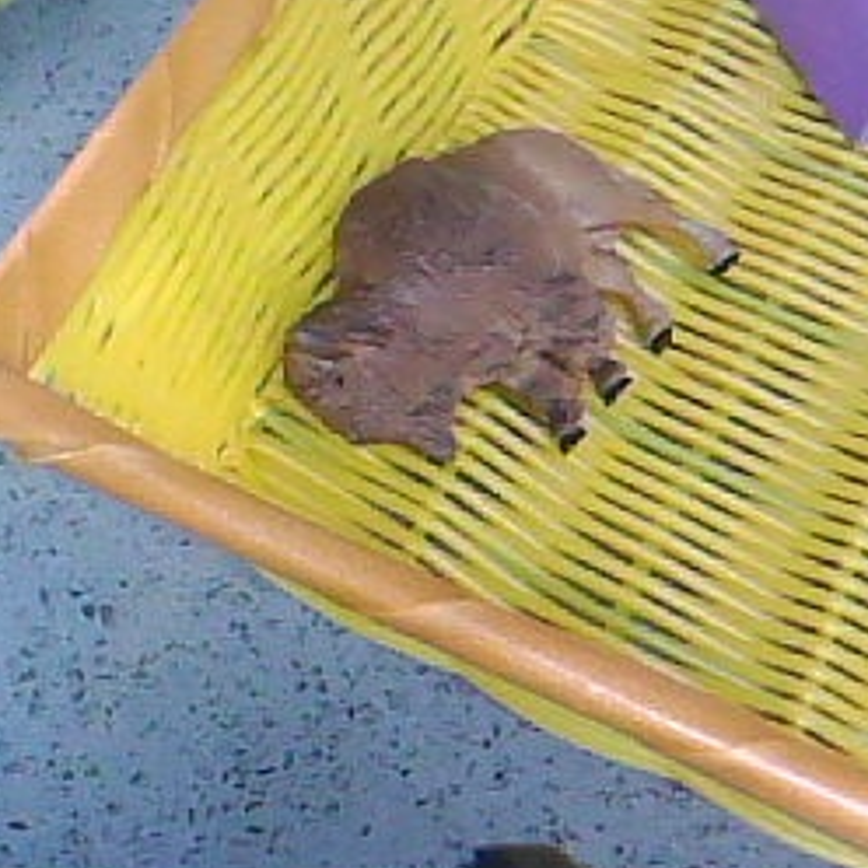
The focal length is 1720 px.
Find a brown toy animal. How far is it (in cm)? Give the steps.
Pixel: (484, 271)
Endpoints: (345, 215), (620, 389)
Span in pixels = √((620 − 345)² + (389 − 215)²) = 325 px
Actual span ≈ 6.0 cm
Distance from the camera = focal length × actual span / span in pixels = 1720 × 6.0 / 325 = 31.8 cm
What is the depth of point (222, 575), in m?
0.320
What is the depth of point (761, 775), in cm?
23.3
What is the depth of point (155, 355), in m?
0.290
